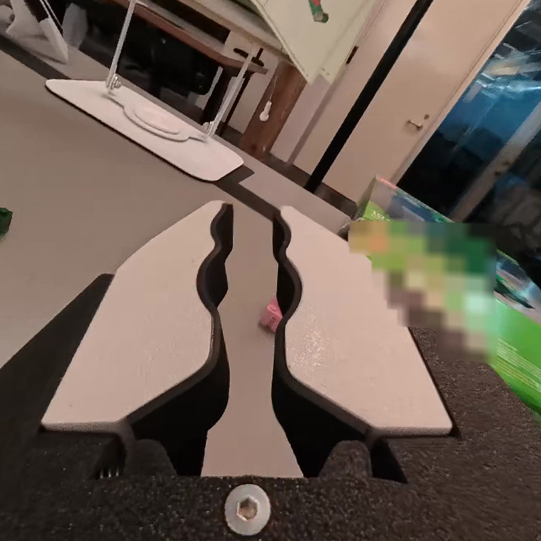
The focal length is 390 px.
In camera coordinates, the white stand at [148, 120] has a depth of 46 centimetres.
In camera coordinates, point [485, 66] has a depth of 329 centimetres.
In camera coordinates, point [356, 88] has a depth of 348 centimetres.
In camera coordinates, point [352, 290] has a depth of 9 centimetres.
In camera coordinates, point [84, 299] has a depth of 9 centimetres.
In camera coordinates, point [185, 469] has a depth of 17 centimetres.
